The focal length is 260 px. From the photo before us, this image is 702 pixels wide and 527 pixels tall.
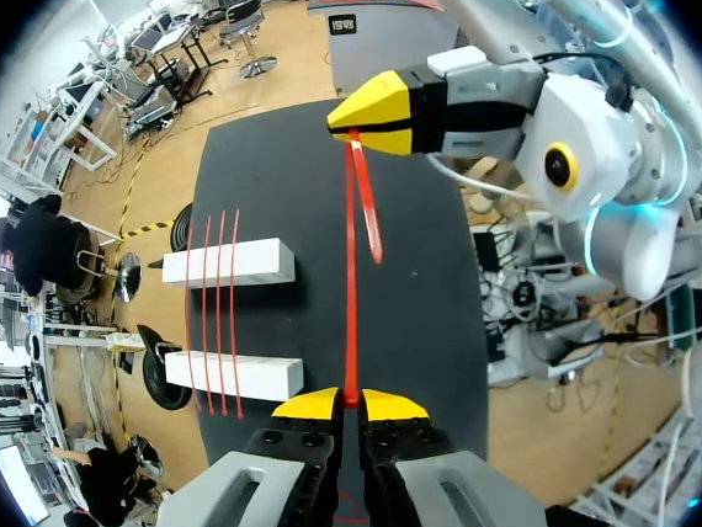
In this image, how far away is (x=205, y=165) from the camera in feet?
2.104

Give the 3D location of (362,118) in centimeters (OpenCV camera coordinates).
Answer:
(0.6, -8.1, 12.9)

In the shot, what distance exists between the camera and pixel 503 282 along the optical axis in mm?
1124

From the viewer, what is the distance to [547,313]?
1.028 m

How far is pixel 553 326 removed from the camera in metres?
0.932

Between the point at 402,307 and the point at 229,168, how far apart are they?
1.883 feet

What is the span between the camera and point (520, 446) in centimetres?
102.5

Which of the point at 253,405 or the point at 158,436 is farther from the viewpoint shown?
the point at 158,436

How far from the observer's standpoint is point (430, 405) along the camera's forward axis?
47.3cm

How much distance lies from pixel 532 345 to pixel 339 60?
75.69 inches

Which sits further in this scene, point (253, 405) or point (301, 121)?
point (301, 121)

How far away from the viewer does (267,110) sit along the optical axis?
166.9 centimetres

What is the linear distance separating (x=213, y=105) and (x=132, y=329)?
194.0 cm

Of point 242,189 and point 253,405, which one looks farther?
point 242,189

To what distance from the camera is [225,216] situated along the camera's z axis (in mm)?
596

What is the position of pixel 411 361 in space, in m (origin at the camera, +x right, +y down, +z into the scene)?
(0.125, 0.200, 0.497)

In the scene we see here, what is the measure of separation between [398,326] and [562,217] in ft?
1.413

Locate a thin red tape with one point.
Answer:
[351, 257]
